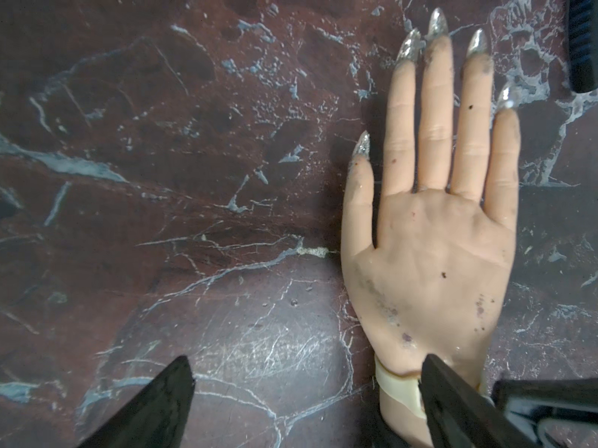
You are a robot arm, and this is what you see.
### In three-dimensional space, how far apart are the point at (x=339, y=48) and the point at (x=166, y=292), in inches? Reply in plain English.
Close to 6.6 in.

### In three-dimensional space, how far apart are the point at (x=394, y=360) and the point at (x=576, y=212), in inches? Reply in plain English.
Close to 9.3 in.

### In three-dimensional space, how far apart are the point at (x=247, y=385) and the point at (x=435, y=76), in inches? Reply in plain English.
Close to 7.9 in.

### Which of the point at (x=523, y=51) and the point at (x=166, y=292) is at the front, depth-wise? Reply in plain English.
The closer one is the point at (x=166, y=292).

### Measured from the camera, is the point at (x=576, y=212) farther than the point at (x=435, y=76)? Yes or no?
yes

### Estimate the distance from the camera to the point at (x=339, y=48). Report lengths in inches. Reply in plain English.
6.0 in.

